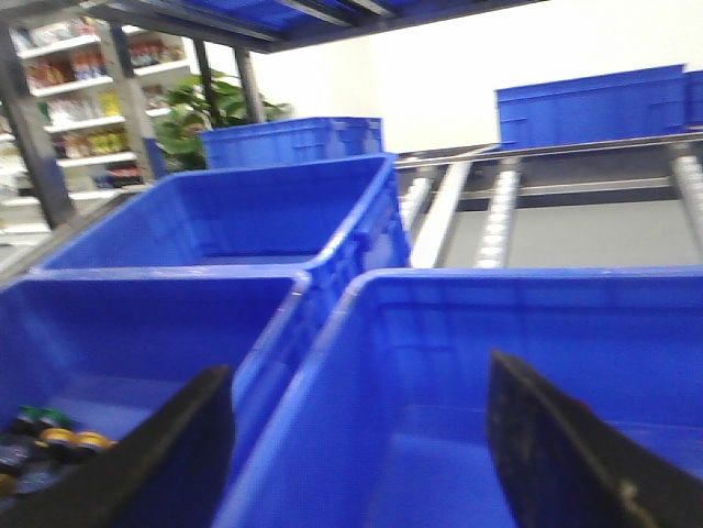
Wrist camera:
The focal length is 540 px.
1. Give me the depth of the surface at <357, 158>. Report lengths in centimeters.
81.1 cm.
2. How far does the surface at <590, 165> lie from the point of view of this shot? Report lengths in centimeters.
104.3 cm.
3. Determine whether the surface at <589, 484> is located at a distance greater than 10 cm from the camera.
No.
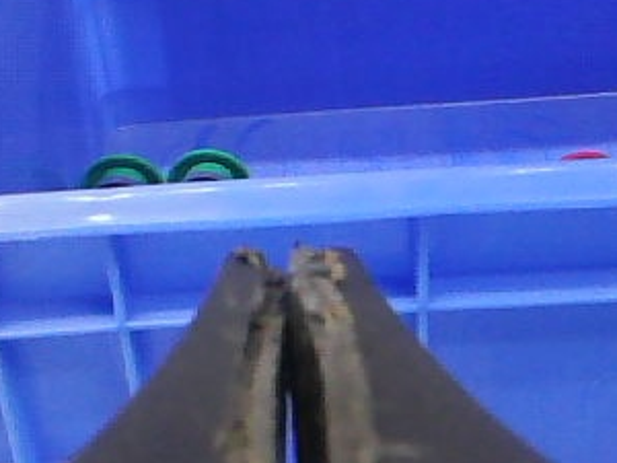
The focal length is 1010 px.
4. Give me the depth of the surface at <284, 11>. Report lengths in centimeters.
50.6 cm.
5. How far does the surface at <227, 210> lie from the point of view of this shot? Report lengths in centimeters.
20.3 cm.
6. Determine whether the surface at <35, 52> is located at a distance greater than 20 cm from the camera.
Yes.
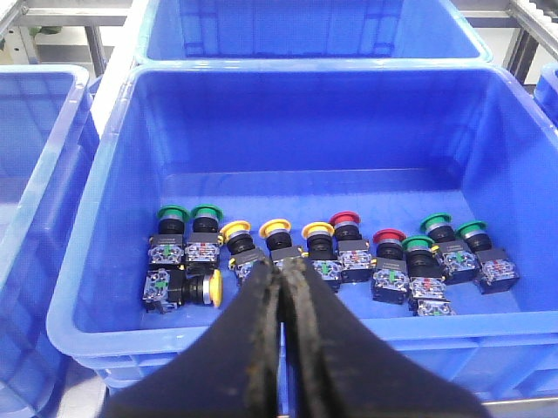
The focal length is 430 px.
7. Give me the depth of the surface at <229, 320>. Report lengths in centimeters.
8.3 cm.
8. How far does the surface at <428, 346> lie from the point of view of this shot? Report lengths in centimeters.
29.1 cm.
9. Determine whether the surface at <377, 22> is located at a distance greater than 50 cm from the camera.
Yes.
